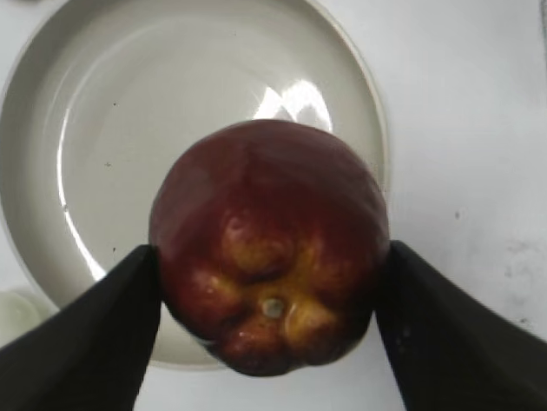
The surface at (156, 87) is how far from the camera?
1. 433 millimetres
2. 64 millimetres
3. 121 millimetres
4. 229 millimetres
4
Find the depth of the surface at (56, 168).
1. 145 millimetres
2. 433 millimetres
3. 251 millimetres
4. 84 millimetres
3
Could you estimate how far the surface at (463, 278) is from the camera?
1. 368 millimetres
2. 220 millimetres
2
